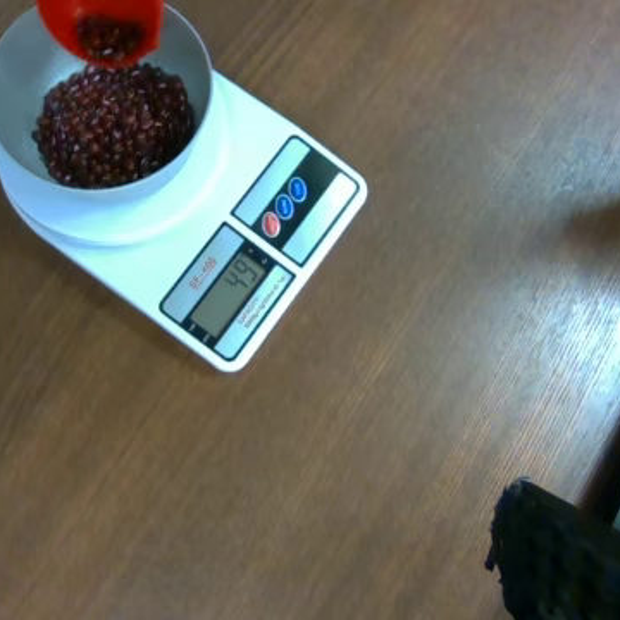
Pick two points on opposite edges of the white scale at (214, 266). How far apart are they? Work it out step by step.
Physical size ≈ 15.3 cm
Edges: (99, 280), (240, 90)
Size in pixels = √((240 - 99)² + (280 - 90)²) = 237 px
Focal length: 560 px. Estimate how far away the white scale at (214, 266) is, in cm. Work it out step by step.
Distance = focal length × physical size / size in pixels = 560 × 15.3 / 237 = 36.2 cm
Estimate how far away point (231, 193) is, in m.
0.35
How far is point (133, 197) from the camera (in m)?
0.30
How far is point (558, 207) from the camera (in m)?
0.38
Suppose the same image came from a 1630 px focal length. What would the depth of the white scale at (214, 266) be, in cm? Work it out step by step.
Distance = focal length × physical size / size in pixels = 1630 × 15.3 / 237 = 105.2 cm
